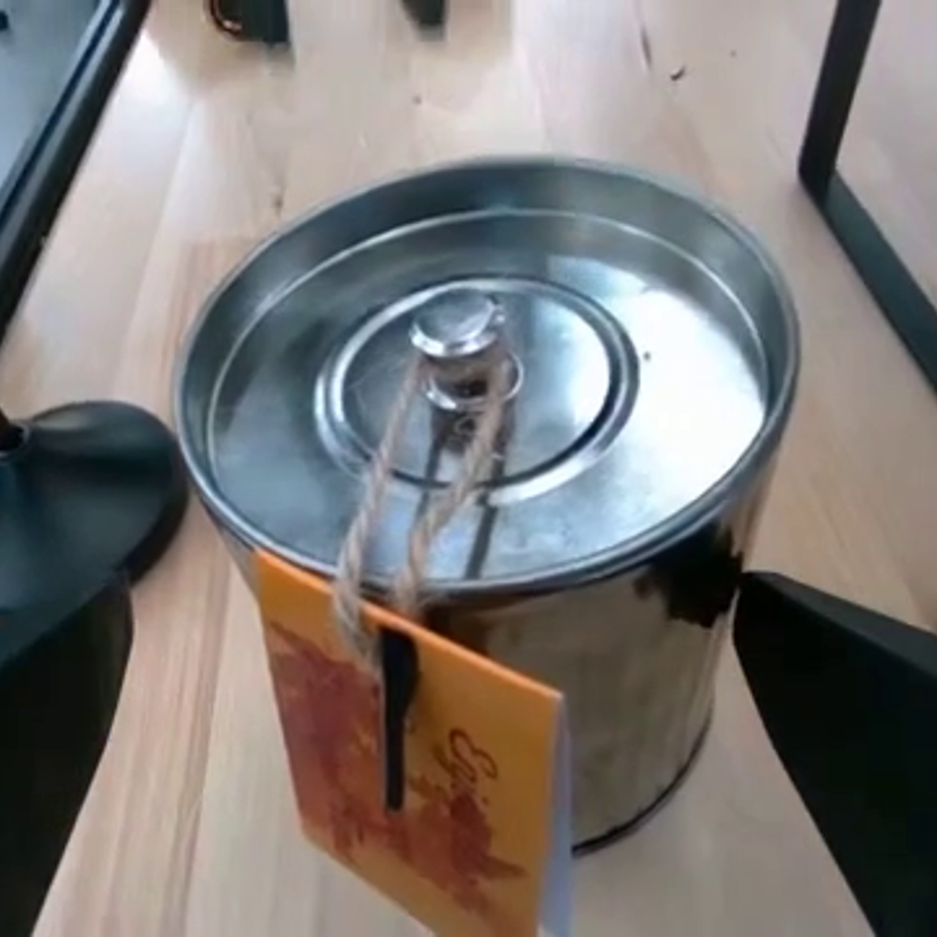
Operator: Does the orange paper tag located at (417, 766) lie closer than 2.2 in to the tips of the claw? Reply YES or NO.
Robot: YES.
